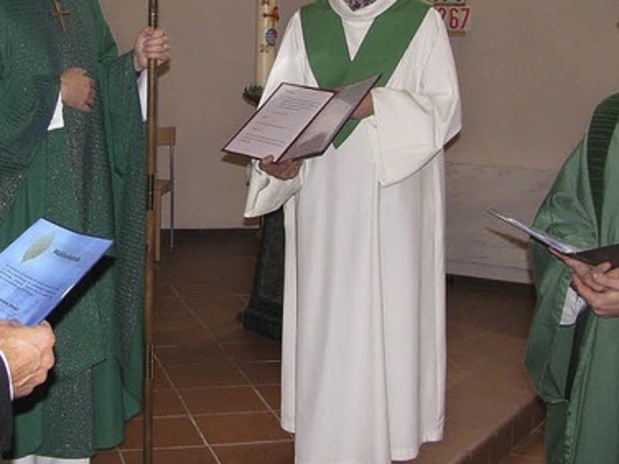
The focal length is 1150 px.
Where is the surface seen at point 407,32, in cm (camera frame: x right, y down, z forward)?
(33, -67, 383)

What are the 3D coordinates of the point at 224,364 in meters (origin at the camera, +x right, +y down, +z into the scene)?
(-0.38, 0.59, 5.21)

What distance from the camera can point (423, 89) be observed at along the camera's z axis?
3.86 metres

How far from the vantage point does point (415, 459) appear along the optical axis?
412 cm

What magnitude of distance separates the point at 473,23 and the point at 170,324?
2.83 metres

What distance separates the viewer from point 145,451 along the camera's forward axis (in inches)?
137

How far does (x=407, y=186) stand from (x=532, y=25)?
11.7ft

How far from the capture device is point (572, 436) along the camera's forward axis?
2968mm

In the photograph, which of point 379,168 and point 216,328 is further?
point 216,328

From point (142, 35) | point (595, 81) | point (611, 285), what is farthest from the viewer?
point (595, 81)

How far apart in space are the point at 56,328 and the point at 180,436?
3.65ft

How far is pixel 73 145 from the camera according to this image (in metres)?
3.34

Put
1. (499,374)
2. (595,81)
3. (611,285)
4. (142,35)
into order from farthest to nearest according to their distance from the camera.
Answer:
(595,81) > (499,374) > (142,35) > (611,285)

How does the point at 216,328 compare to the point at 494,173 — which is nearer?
the point at 216,328

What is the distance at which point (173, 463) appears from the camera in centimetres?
404

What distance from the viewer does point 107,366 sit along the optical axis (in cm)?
350

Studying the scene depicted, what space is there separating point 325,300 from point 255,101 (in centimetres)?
178

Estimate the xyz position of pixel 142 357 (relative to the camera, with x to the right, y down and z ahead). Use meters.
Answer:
(-0.52, 0.39, 3.63)

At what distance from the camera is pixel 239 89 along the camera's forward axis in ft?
26.3

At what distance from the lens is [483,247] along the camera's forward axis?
7174 mm

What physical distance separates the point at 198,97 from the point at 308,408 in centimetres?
452

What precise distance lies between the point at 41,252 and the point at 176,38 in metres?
6.37

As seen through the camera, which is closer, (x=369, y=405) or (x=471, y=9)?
(x=369, y=405)
